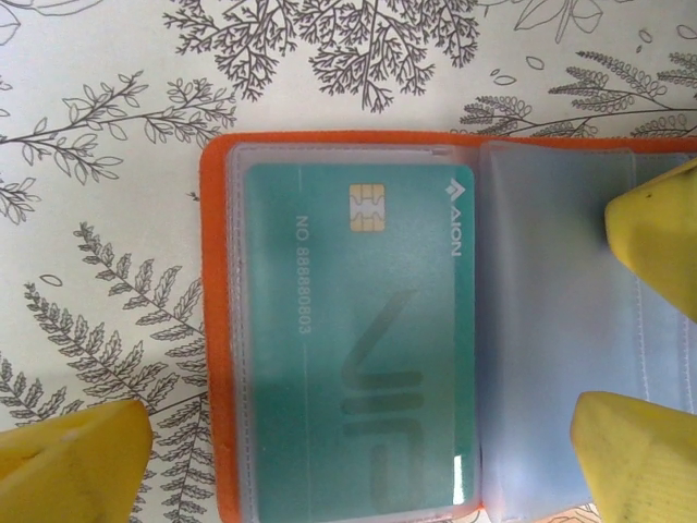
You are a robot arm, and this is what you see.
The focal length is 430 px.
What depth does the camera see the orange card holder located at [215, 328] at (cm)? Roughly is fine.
about 11 cm
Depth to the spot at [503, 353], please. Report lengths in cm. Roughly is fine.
about 11 cm
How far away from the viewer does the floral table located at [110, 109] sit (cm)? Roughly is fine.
about 10 cm
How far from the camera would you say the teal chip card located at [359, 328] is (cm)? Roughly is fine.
about 10 cm
